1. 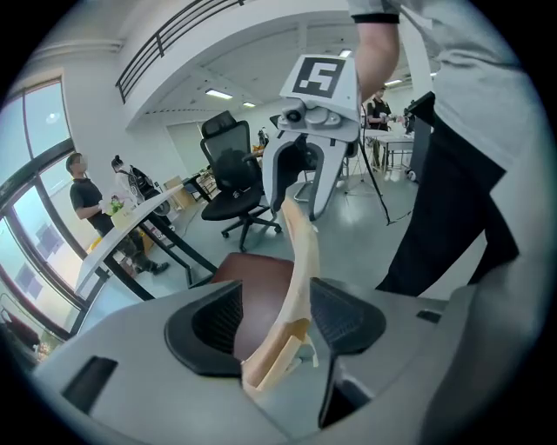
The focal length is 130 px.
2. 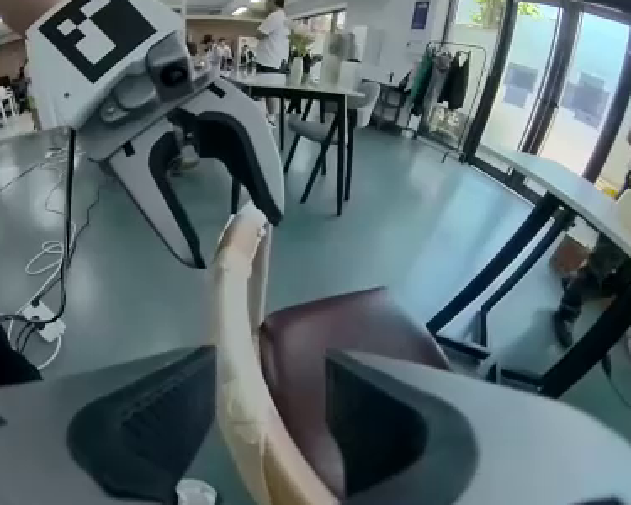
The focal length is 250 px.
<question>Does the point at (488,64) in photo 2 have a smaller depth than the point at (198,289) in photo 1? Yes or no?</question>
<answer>No.</answer>
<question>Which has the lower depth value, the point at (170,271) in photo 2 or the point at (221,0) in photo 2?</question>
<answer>The point at (170,271) in photo 2.</answer>
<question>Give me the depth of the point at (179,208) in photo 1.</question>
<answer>275.1 centimeters.</answer>
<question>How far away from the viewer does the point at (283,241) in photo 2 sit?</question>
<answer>131.6 centimeters.</answer>
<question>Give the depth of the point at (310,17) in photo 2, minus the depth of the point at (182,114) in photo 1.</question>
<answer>144.1 centimeters.</answer>
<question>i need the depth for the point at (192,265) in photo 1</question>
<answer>117.8 centimeters.</answer>
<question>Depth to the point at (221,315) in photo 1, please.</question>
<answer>7.1 centimeters.</answer>
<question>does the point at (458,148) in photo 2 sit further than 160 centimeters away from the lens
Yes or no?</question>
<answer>Yes.</answer>
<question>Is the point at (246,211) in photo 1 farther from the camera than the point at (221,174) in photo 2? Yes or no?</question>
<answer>No.</answer>
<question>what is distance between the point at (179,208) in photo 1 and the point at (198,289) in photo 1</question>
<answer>354.1 centimeters.</answer>
